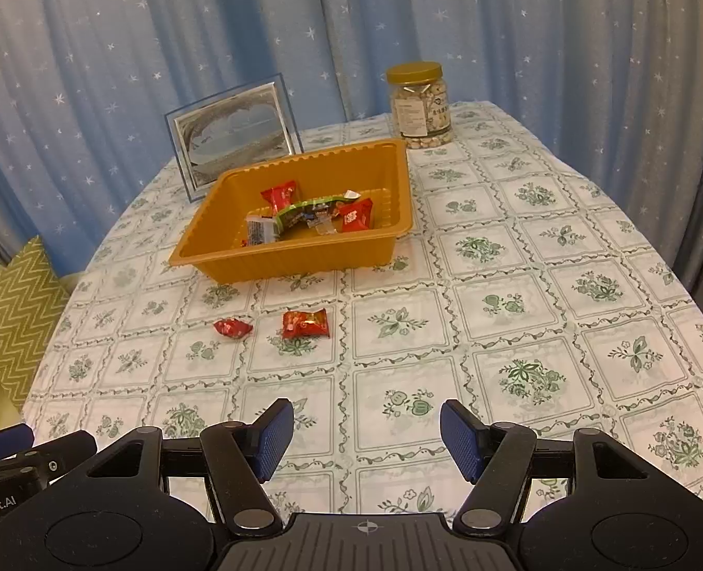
the point at (390, 374) distance from viewpoint: 31.0 centimeters
farther target (the point at (451, 295), the point at (238, 159)): the point at (238, 159)
closer to camera (the point at (436, 113) vs the point at (450, 48)): the point at (436, 113)
range to the point at (471, 557): 4.4 centimeters
camera depth of the point at (286, 230): 49.1 centimeters
real distance the point at (450, 48) to the point at (238, 159): 52.5 centimeters
